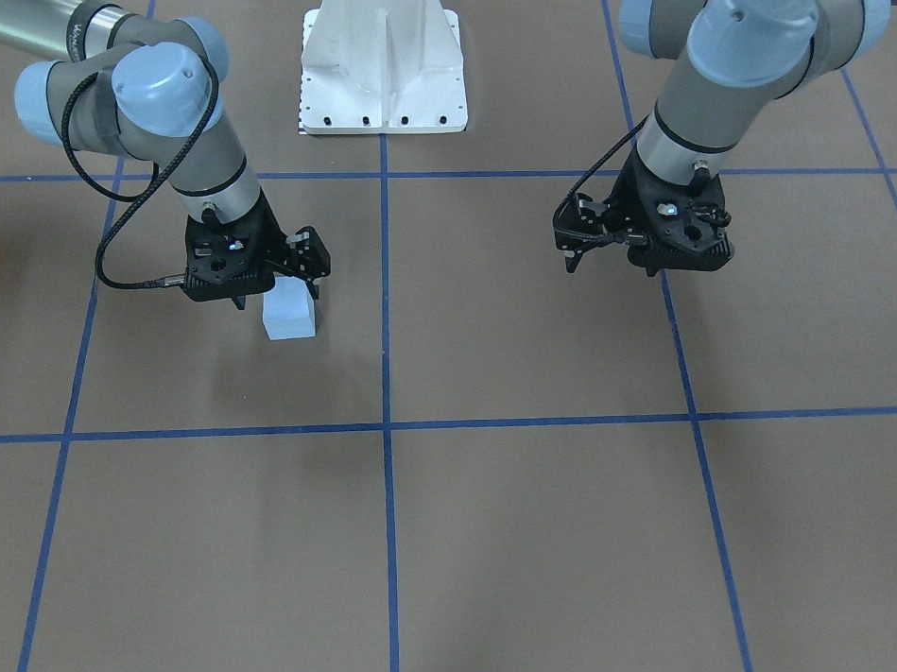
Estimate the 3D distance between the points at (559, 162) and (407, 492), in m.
0.568
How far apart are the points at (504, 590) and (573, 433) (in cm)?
21.5
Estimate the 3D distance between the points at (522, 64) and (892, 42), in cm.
69.2
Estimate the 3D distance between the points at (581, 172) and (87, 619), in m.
0.892
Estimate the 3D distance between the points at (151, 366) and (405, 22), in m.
0.598
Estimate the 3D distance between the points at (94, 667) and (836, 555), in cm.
86.5
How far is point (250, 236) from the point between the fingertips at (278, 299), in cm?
15.2
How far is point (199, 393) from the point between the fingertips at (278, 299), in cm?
17.2
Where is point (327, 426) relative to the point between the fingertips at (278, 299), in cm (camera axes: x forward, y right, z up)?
3.7, 5.4, -16.0
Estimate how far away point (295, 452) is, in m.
0.814
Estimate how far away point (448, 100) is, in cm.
105.2
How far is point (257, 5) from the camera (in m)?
1.130
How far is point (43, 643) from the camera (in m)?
0.715
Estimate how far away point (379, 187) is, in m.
0.988
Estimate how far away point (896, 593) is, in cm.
78.0
